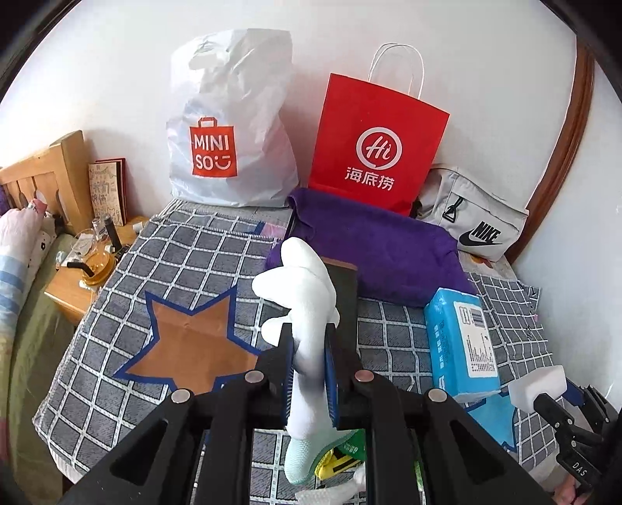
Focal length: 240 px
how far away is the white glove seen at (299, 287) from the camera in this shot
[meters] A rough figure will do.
0.11 meters.
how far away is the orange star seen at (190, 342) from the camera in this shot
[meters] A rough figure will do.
0.25 meters.
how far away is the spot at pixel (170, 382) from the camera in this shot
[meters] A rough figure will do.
0.21 meters.
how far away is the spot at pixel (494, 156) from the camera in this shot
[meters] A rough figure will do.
0.44 meters.
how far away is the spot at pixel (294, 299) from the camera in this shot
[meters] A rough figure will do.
0.11 meters.
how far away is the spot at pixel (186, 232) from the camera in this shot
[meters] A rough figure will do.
0.36 meters.
